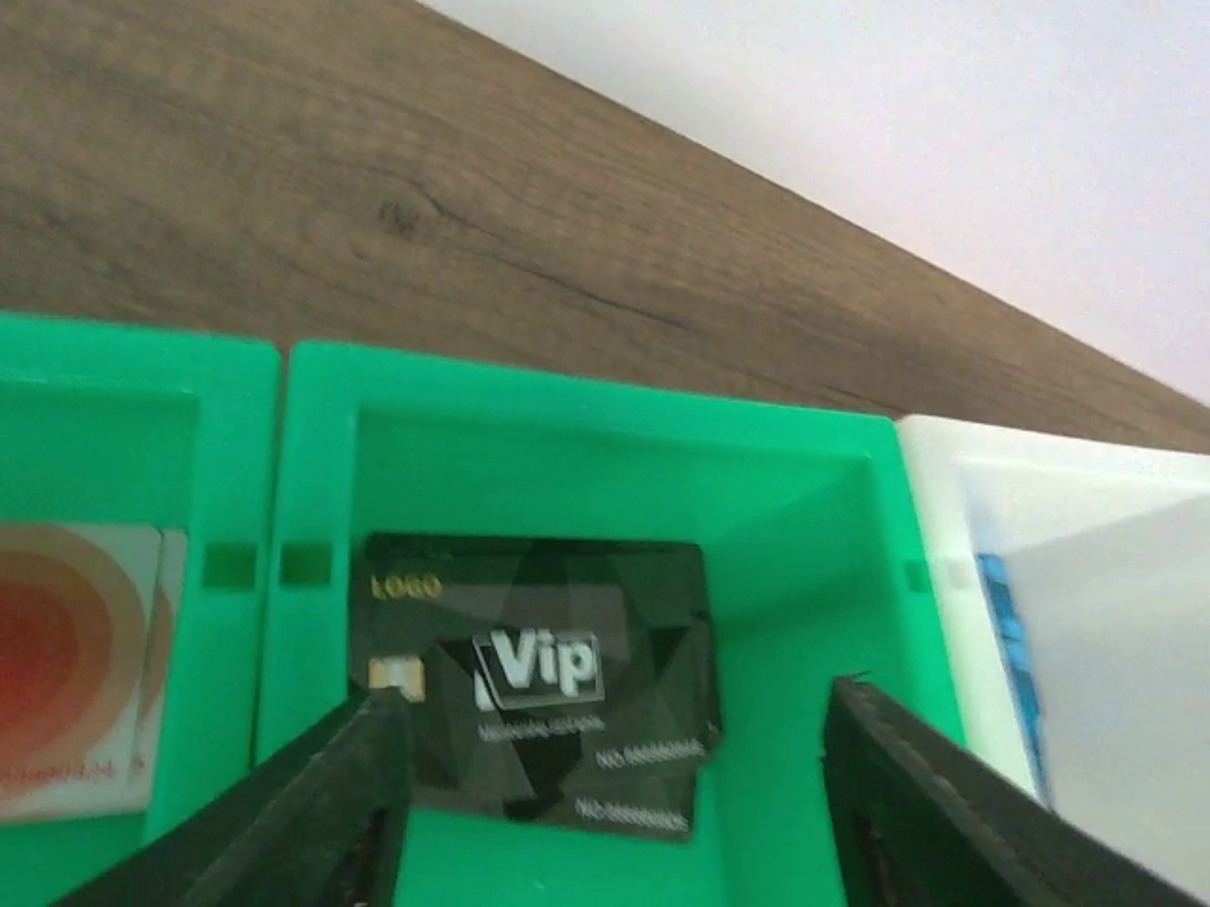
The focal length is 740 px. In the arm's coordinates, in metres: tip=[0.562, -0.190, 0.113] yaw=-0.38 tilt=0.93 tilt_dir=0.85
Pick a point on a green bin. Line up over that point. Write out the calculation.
Green bin: pixel (401, 443)
Where the gripper would land: (472, 755)
Gap right in the picture ≈ -0.027 m
Gap up in the picture ≈ 0.052 m
Picture right, in the arm's axes = (cos(yaw), sin(yaw)) = (cos(-0.38), sin(-0.38)) = (0.929, -0.371)
Picture up, in the arm's axes = (-sin(yaw), cos(yaw)) = (0.371, 0.929)
Move = gap right * picture right + gap up * picture up = -0.027 * (0.929, -0.371) + 0.052 * (0.371, 0.929) = (-0.006, 0.058) m
New position = tip + move = (0.562, -0.190) + (-0.006, 0.058) = (0.556, -0.132) m
Length of the move = sqrt((-0.006)^2 + 0.058^2) = 0.058 m
Lined up before moving (within 0.02 m)? 0.058 >= 0.02, so no
